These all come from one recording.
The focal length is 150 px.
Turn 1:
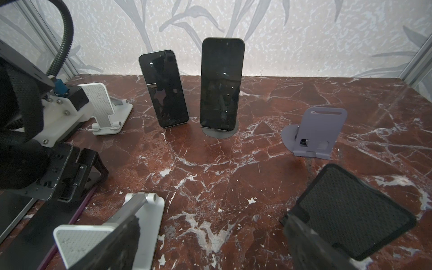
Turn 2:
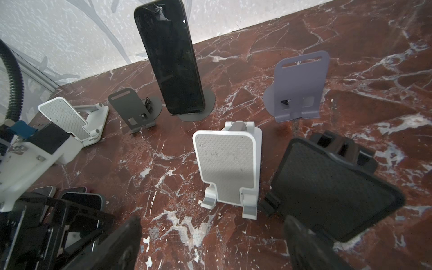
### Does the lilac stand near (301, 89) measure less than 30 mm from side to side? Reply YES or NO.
NO

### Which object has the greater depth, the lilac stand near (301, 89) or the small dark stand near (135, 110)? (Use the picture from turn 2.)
small dark stand

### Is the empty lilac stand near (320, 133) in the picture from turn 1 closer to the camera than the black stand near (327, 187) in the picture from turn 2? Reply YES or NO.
NO

